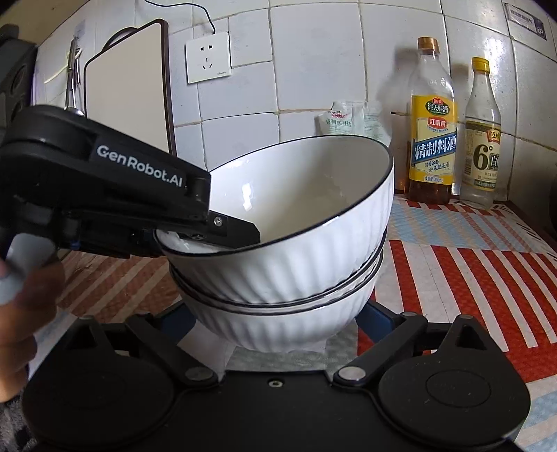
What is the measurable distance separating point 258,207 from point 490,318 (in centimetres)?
19.3

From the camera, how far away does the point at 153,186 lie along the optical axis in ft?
0.27

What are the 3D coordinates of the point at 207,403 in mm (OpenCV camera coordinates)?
(-15, 35, 47)

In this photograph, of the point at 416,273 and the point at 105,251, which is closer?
the point at 105,251

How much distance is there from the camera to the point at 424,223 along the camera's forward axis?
0.29 m

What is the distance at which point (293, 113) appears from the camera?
0.40m

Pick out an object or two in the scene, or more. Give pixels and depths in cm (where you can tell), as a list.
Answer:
- striped cloth [470, 278]: 18.3 cm
- top bowl [296, 216]: 15.9 cm
- clear bottle [482, 139]
- cutting board [129, 90]: 41.1 cm
- white packet [352, 122]: 37.0 cm
- yellow-labelled bottle [432, 139]: 30.1 cm

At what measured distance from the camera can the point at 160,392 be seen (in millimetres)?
47

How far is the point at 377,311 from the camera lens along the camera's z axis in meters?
0.10

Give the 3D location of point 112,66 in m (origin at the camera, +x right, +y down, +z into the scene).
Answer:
(-0.362, -0.391, 0.394)

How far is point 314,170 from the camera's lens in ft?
0.50

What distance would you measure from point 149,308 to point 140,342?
133 mm

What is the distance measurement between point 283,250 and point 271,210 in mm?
92

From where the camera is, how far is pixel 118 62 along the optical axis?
1.269ft

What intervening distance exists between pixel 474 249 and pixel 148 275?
342 mm

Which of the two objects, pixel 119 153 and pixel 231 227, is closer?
pixel 119 153

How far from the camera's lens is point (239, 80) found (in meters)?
0.39

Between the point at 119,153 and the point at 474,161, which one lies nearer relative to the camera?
the point at 119,153
